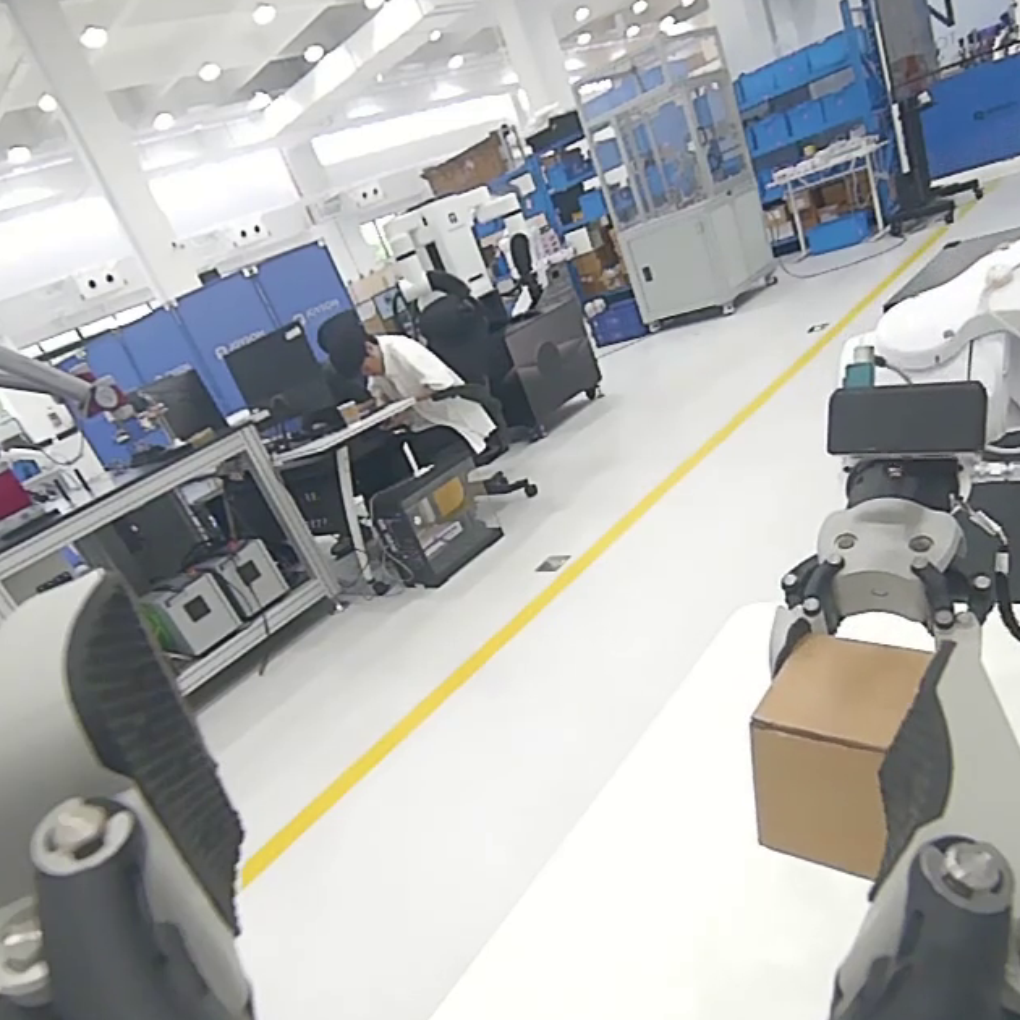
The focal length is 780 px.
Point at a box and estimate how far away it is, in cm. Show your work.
Location: (833, 708)
Edges: (800, 857), (853, 642)
Size in pixels = √((853 - 800)² + (857 - 642)²) = 221 px
Actual size ≈ 10.8 cm
Depth = focal length × actual size / size in pixels = 780 × 10.8 / 221 = 38.1 cm
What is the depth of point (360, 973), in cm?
162.0
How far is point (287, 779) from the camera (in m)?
2.415
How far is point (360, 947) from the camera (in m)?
1.684
